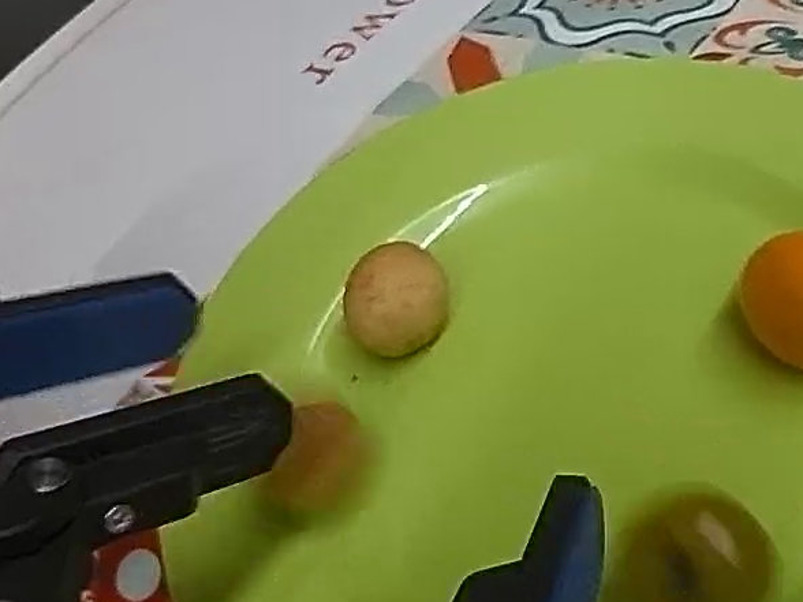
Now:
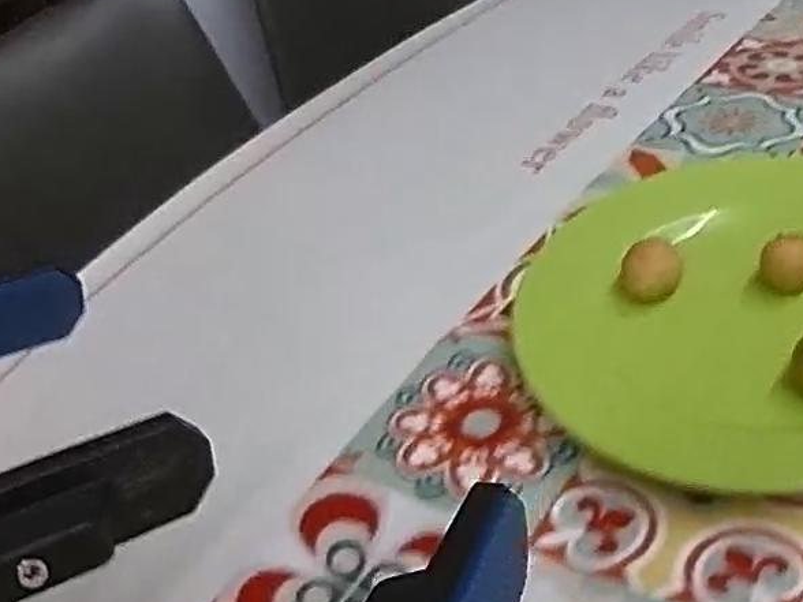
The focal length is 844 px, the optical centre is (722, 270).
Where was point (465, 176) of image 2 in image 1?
[230, 94]
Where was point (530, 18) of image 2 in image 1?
out of view
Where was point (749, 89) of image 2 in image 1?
out of view
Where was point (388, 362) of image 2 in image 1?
hidden
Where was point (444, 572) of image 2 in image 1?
on the gripper
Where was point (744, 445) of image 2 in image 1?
out of view
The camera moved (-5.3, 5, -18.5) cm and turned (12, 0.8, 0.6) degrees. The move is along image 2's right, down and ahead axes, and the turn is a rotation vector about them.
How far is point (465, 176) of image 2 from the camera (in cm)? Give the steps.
Same point in image 1: (230, 94)
Lens distortion: too large to triangulate
Depth by eye ≈ 49.1 cm
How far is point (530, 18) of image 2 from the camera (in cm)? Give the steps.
Same point in image 1: out of view, so can't triangulate
Depth by eye ≈ 70.5 cm
